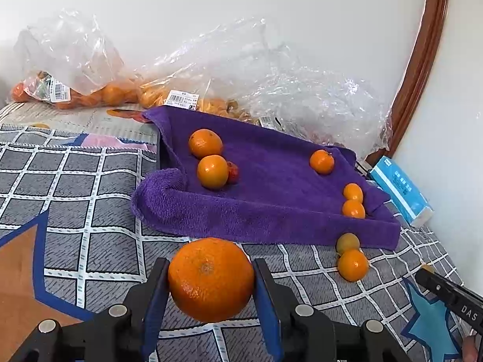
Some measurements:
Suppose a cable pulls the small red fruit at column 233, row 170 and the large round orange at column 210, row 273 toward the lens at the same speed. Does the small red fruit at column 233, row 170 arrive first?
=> No
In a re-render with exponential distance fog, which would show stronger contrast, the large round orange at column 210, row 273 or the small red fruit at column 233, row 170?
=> The large round orange
